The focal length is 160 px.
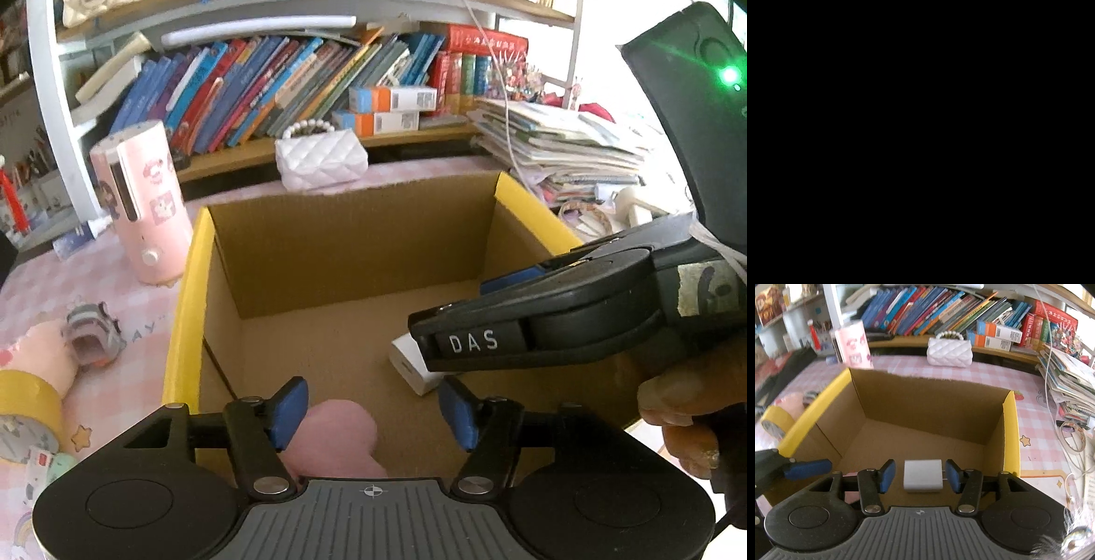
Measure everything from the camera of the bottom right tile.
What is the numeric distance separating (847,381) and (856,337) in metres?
0.139

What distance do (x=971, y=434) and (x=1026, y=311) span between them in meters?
0.481

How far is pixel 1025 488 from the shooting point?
0.064 m

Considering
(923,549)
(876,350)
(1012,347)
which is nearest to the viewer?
(923,549)

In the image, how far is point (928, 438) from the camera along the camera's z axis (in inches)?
10.78

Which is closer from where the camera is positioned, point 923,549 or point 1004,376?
point 923,549

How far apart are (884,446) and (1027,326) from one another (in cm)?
56.8

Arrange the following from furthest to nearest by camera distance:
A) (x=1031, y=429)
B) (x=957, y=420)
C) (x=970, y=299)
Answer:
1. (x=970, y=299)
2. (x=1031, y=429)
3. (x=957, y=420)

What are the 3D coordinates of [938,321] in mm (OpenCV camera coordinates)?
(67, -355, 459)

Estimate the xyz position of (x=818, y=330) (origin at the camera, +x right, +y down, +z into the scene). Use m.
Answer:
(-0.559, -0.530, 0.634)

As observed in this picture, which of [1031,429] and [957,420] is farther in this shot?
[1031,429]

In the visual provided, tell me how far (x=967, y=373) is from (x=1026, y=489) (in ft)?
1.278

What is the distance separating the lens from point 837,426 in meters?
0.229

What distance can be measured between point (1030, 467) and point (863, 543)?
280 mm

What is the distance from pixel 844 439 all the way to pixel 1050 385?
18.62 inches

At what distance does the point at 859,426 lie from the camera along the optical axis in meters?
0.290

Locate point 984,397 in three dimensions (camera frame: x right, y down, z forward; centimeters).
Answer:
(8.2, -3.5, 18.5)

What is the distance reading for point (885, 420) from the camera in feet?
0.975

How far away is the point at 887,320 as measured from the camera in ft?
1.570

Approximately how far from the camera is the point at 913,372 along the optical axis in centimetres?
41.4

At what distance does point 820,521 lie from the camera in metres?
0.042

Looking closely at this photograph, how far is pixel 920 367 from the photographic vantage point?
1.423 feet
